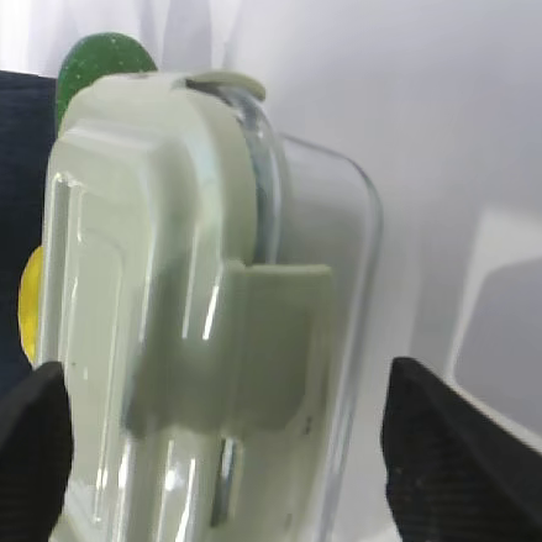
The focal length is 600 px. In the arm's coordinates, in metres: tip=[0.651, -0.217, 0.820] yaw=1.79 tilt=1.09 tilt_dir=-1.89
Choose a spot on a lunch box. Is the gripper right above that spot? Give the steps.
Lunch box: at (203, 358)
Where the gripper would land: (222, 401)
Error right in the image ≈ 0.008 m, ignoring height (the point only appears left of the landing spot because of the viewpoint)
Error up in the image ≈ 0.009 m
Image right, in the arm's axes = (cos(yaw), sin(yaw)) = (cos(1.79), sin(1.79)) = (-0.217, 0.976)
Image up, in the arm's axes = (-sin(yaw), cos(yaw)) = (-0.976, -0.217)
Move = error right * image right + error up * image up = 0.008 * (-0.217, 0.976) + 0.009 * (-0.976, -0.217) = (-0.011, 0.006) m
Goal = tip + move = (0.651, -0.217) + (-0.011, 0.006) = (0.640, -0.211) m
Length of the move = sqrt((-0.011)^2 + 0.006^2) = 0.013 m
Lined up (within 0.02 m)? 0.013 < 0.02, so yes
